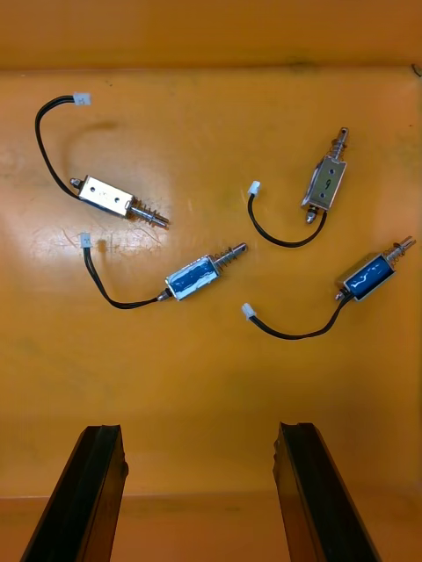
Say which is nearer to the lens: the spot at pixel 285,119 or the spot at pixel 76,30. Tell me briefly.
The spot at pixel 76,30 is closest.
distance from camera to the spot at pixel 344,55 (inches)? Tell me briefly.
Roughly 8.0 inches from the viewpoint.
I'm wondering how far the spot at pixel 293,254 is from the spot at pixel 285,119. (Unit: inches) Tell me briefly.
3.3 inches or so.
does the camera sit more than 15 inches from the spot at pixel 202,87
no
